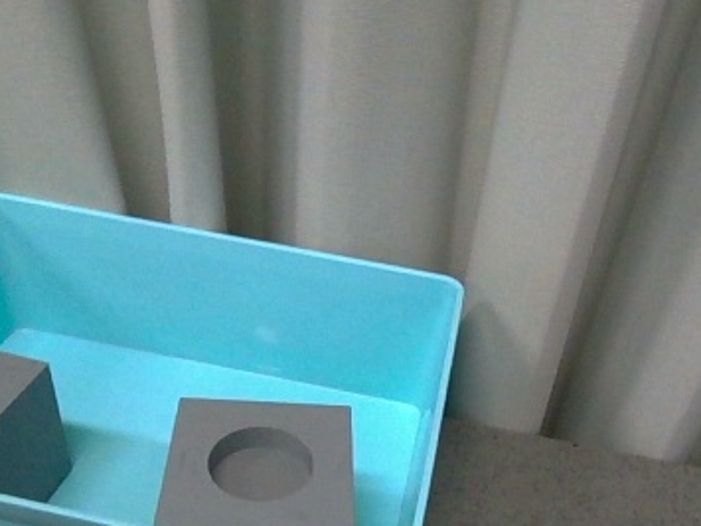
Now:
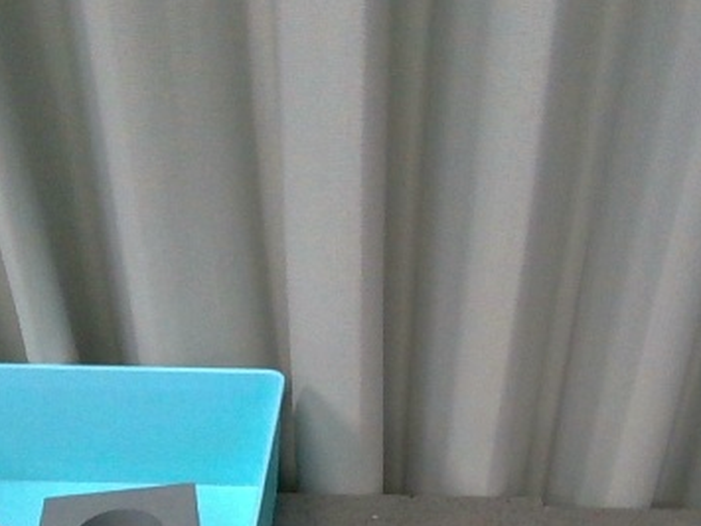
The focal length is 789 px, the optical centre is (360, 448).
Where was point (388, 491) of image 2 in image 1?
[546, 433]
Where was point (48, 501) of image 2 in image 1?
[184, 402]
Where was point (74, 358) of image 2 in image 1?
[221, 227]
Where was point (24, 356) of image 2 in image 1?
[168, 216]
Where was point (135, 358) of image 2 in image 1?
[291, 237]
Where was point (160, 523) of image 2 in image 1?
[311, 453]
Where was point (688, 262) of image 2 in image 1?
out of view
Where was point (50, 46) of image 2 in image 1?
out of view
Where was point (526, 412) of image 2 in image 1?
out of view
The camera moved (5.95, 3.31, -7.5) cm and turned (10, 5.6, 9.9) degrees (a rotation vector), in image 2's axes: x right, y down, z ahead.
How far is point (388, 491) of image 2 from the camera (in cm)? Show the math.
In image 1: (546, 433)
Lens distortion: small
With the camera's turn undone = (546, 433) rotated by (-10, -5.6, -9.9) degrees = (474, 545)
Parallax in x = 474 - 388 = 86 px
Pixels from centre = 474 - 360 = 114 px
Depth = (focal length * move right - pixels from centre * move ahead) / parallax = (789 * 5.95 - 114 * (-7.5)) / 86 = (4694.55 - (-855)) / 86 = 5549.55 / 86 = 64.5 cm
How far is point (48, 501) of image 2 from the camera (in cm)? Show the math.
In image 1: (184, 402)
Lens distortion: small
With the camera's turn undone = (184, 402) rotated by (-10, -5.6, -9.9) degrees = (106, 579)
Parallax in y = 579 - 501 = 78 px
Pixels from centre = 579 - 448 = 131 px
Depth = (focal length * move down - pixels from centre * move ahead) / parallax = (789 * 3.31 - 131 * (-7.5)) / 78 = (2611.59 - (-982.5)) / 78 = 3594.09 / 78 = 46.1 cm
